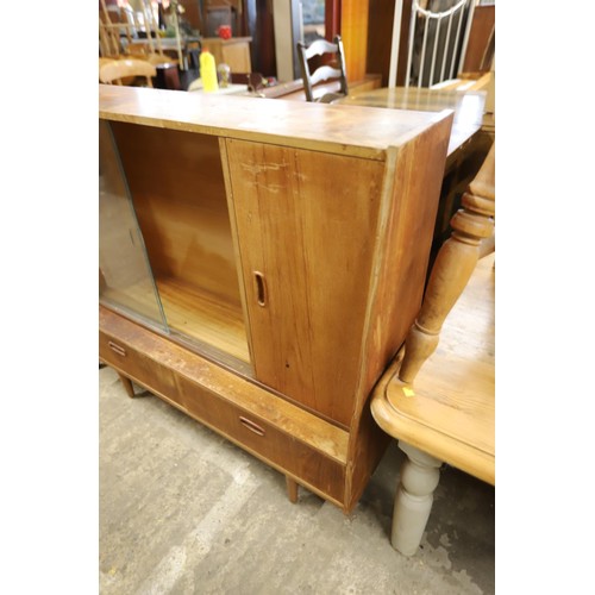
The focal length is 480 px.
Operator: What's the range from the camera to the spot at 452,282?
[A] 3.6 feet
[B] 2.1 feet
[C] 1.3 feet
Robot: A
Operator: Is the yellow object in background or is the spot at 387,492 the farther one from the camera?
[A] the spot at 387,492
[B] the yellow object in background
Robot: B
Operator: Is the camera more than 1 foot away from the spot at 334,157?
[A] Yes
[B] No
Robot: A
